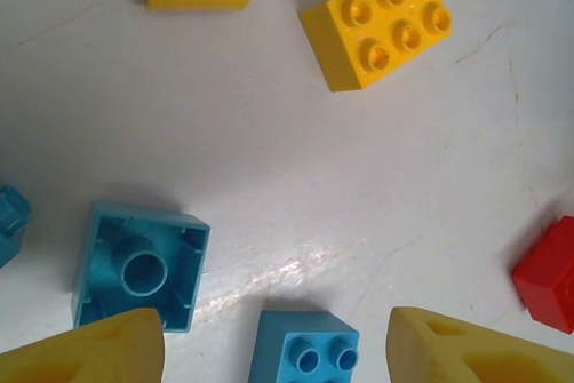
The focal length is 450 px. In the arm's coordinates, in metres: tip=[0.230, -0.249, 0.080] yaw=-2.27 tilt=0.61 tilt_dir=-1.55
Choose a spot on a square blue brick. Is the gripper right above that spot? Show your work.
Square blue brick: at (142, 269)
Where the gripper would land: (208, 277)
Gap right in the image ≈ -0.017 m
Gap up in the image ≈ 0.004 m
Image right, in the arm's axes = (cos(yaw), sin(yaw)) = (cos(-2.27), sin(-2.27)) = (-0.644, -0.765)
Image up, in the arm's axes = (-sin(yaw), cos(yaw)) = (0.765, -0.644)
Move = gap right * image right + gap up * image up = -0.017 * (-0.644, -0.765) + 0.004 * (0.765, -0.644) = (0.014, 0.010) m
New position = tip + move = (0.230, -0.249) + (0.014, 0.010) = (0.244, -0.239) m
Distance to move = sqrt(0.014^2 + 0.010^2) = 0.017 m
Lined up (within 0.02 m)? 0.017 < 0.02, so yes
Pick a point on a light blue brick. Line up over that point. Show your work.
Light blue brick: at (300, 376)
Where the gripper would land: (208, 277)
Gap right in the image ≈ 0.033 m
Gap up in the image ≈ -0.041 m
Image right, in the arm's axes = (cos(yaw), sin(yaw)) = (cos(-2.27), sin(-2.27)) = (-0.644, -0.765)
Image up, in the arm's axes = (-sin(yaw), cos(yaw)) = (0.765, -0.644)
Move = gap right * image right + gap up * image up = 0.033 * (-0.644, -0.765) + (-0.041) * (0.765, -0.644) = (-0.053, 0.001) m
New position = tip + move = (0.230, -0.249) + (-0.053, 0.001) = (0.177, -0.248) m
Distance to move = sqrt((-0.053)^2 + 0.001^2) = 0.053 m
Lined up already (within 0.02 m)? 0.053 >= 0.02, so no
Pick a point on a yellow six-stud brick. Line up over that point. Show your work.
Yellow six-stud brick: at (387, 18)
Where the gripper would land: (208, 277)
Gap right in the image ≈ 0.067 m
Gap up in the image ≈ 0.081 m
Image right, in the arm's axes = (cos(yaw), sin(yaw)) = (cos(-2.27), sin(-2.27)) = (-0.644, -0.765)
Image up, in the arm's axes = (-sin(yaw), cos(yaw)) = (0.765, -0.644)
Move = gap right * image right + gap up * image up = 0.067 * (-0.644, -0.765) + 0.081 * (0.765, -0.644) = (0.019, -0.103) m
New position = tip + move = (0.230, -0.249) + (0.019, -0.103) = (0.249, -0.352) m
Distance to move = sqrt(0.019^2 + (-0.103)^2) = 0.105 m
Lined up already (within 0.02 m)? 0.105 >= 0.02, so no
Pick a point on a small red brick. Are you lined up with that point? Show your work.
Small red brick: at (566, 273)
Where the gripper would land: (208, 277)
Gap right in the image ≈ 0.175 m
Gap up in the image ≈ -0.025 m
Image right, in the arm's axes = (cos(yaw), sin(yaw)) = (cos(-2.27), sin(-2.27)) = (-0.644, -0.765)
Image up, in the arm's axes = (-sin(yaw), cos(yaw)) = (0.765, -0.644)
Move = gap right * image right + gap up * image up = 0.175 * (-0.644, -0.765) + (-0.025) * (0.765, -0.644) = (-0.132, -0.118) m
New position = tip + move = (0.230, -0.249) + (-0.132, -0.118) = (0.098, -0.367) m
Distance to move = sqrt((-0.132)^2 + (-0.118)^2) = 0.177 m
Lined up (within 0.02 m)? 0.177 >= 0.02, so no
